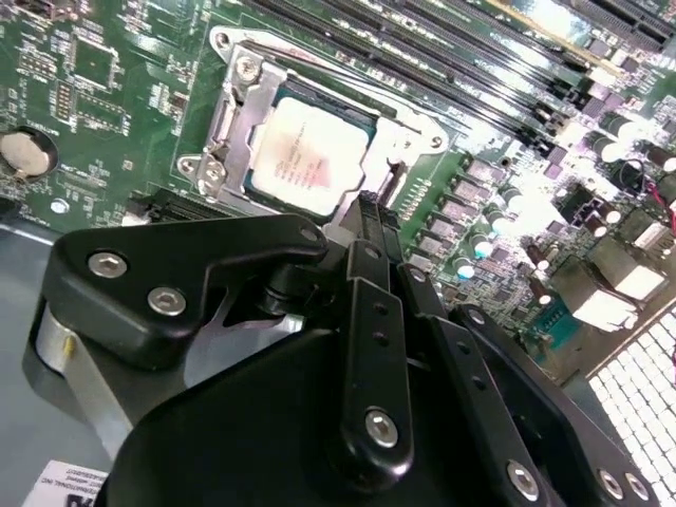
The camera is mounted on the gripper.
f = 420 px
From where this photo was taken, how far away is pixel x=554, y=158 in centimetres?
16.1
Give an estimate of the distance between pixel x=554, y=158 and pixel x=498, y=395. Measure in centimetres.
11.4
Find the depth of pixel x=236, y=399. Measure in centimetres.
6.5
